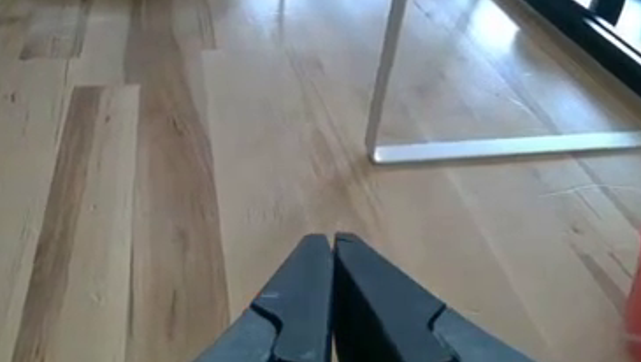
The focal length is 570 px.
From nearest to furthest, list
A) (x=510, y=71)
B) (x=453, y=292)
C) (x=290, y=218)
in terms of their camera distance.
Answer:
(x=453, y=292), (x=290, y=218), (x=510, y=71)

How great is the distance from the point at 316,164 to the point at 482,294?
116 mm

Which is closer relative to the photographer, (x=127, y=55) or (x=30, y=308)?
(x=30, y=308)

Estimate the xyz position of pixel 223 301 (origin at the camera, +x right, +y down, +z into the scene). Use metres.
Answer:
(-0.043, 0.053, 0.253)

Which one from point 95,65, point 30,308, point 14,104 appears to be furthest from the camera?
point 95,65

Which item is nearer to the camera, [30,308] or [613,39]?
[30,308]

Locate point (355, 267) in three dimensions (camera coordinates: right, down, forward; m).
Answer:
(0.005, 0.013, 0.089)

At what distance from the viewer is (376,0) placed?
52.5 centimetres

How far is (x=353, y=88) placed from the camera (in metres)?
0.403

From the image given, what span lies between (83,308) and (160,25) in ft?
0.911

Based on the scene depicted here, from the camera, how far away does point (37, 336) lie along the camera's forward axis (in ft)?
0.749

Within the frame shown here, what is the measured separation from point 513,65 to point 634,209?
16.4 cm

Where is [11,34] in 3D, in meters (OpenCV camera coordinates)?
(-0.237, -0.112, 0.418)

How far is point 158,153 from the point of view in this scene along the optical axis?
0.326 m

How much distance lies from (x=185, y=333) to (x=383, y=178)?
146mm

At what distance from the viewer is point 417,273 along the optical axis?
0.278 meters

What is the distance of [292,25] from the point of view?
471 mm

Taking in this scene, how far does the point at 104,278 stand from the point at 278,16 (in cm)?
29.8

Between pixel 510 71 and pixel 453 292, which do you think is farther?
pixel 510 71

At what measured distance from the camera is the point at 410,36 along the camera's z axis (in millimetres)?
477

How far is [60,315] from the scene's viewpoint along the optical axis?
0.238m

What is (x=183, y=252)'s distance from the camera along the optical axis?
27.2 centimetres

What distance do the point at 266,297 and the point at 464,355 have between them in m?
0.027
